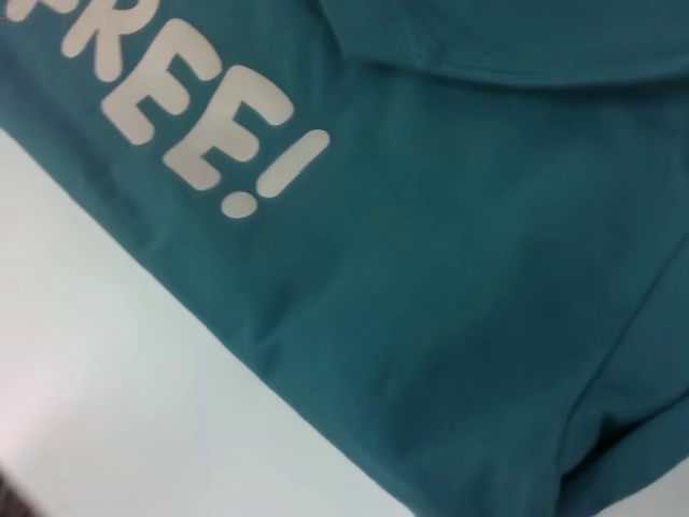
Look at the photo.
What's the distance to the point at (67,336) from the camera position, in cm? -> Close to 29 centimeters.
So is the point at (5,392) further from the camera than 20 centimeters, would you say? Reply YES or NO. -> YES
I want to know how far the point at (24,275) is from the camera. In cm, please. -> Around 30 centimeters.
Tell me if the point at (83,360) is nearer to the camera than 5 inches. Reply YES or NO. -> NO
